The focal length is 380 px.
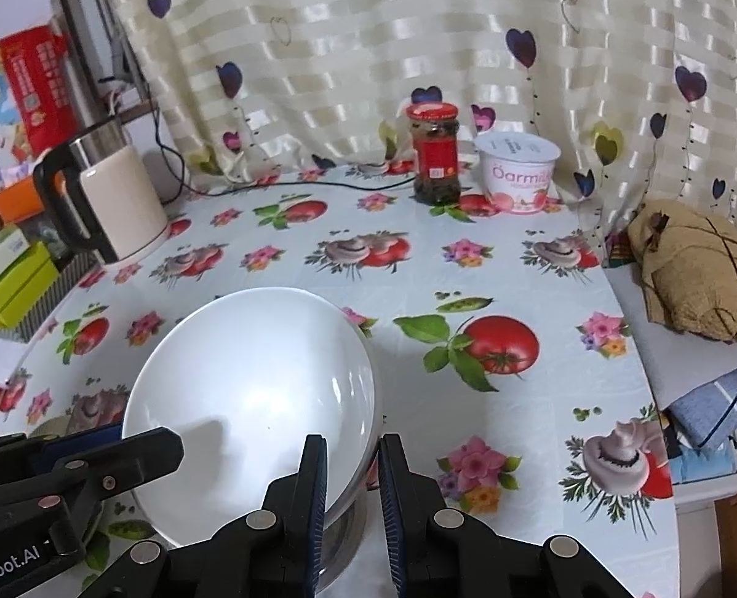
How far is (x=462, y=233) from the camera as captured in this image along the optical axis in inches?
17.40

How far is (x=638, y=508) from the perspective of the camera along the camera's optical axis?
0.181m

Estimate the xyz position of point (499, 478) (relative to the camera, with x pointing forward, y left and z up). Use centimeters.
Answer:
(22.2, -9.0, -11.7)

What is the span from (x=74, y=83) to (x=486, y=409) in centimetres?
92.9

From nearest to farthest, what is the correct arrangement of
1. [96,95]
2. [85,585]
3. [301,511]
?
1. [301,511]
2. [85,585]
3. [96,95]

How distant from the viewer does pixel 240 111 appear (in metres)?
0.540

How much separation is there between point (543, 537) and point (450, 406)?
12.0cm

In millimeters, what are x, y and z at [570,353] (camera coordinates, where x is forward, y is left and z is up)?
(290, -174, -42)

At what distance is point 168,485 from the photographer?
5.26 inches

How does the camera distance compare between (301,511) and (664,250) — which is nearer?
(301,511)

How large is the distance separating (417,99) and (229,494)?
1.759 feet

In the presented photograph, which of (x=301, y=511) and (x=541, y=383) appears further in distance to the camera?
(x=541, y=383)

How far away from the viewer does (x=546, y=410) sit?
254mm

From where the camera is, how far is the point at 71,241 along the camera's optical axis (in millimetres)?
412

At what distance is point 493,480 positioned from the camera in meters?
0.221

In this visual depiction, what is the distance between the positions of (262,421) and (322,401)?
3.3 cm

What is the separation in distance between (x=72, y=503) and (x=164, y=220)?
0.586m

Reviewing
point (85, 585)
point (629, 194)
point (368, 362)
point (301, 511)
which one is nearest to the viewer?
point (301, 511)

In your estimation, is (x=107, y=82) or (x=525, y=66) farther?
(x=107, y=82)

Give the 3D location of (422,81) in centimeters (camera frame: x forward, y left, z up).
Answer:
(48.8, -8.2, 32.2)

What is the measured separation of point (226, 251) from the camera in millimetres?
489

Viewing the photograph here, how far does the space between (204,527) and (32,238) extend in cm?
64.9

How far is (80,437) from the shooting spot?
118 millimetres
